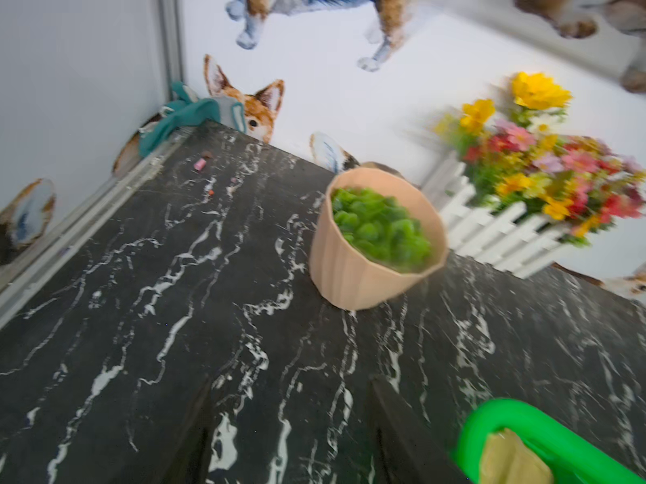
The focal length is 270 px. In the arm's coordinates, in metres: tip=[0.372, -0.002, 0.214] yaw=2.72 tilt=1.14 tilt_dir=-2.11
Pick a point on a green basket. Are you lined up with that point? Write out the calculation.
Green basket: at (574, 459)
Spot straight below the gripper: (239, 434)
Error right in the picture ≈ 0.260 m
Error up in the picture ≈ -0.018 m
Picture right, in the arm's axes = (cos(yaw), sin(yaw)) = (cos(2.72), sin(2.72)) = (-0.912, 0.409)
Picture up, in the arm's axes = (-sin(yaw), cos(yaw)) = (-0.409, -0.912)
Move = error right × picture right + error up × picture up = 0.260 × (-0.912, 0.409) + (-0.018) × (-0.409, -0.912) = (-0.230, 0.123) m
Target = tip + move = (0.372, -0.002) + (-0.230, 0.123) = (0.142, 0.121) m
Distance to move = √((-0.230)² + 0.123²) = 0.261 m
Lined up (within 0.02 m)? 0.261 ≥ 0.02, so no
